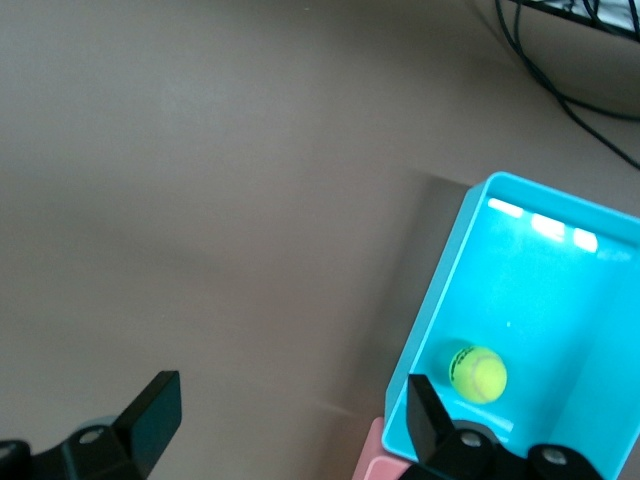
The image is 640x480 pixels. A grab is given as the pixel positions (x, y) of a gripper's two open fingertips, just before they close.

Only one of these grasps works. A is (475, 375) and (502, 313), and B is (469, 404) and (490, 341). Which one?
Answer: B

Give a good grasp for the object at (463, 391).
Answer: [[445, 390], [505, 352]]

